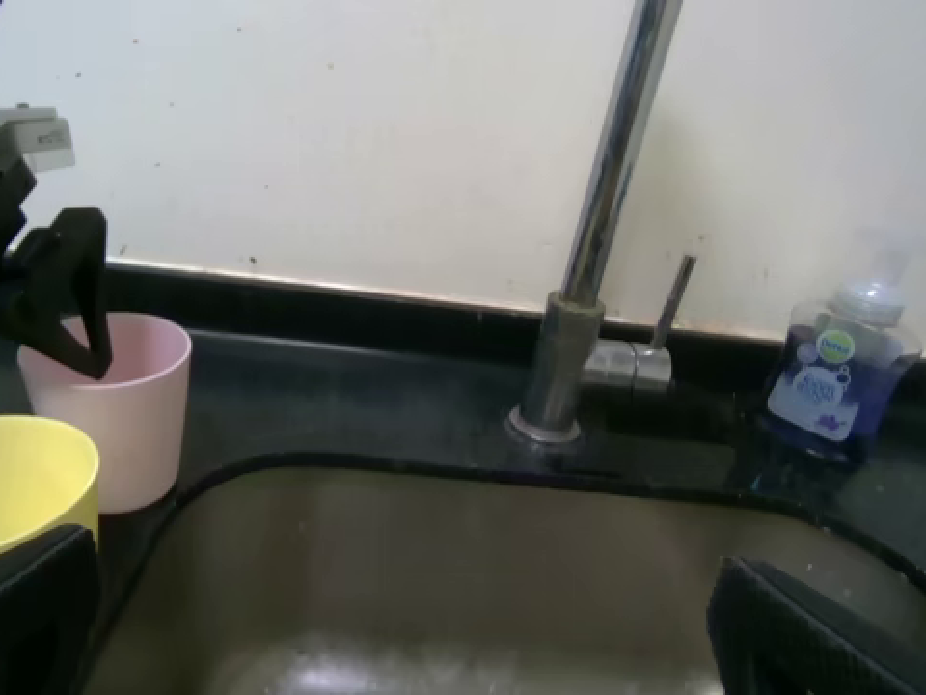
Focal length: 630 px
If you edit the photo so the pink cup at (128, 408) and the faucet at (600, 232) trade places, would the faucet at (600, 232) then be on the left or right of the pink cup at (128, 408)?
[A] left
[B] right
A
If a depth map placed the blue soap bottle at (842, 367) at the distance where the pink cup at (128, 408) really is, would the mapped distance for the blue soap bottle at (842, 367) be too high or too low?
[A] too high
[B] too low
B
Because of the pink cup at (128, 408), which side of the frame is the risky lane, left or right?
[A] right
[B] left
B
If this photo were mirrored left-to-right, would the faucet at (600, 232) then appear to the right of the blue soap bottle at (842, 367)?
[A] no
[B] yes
B
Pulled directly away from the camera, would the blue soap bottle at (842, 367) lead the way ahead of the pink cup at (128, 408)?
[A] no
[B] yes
B
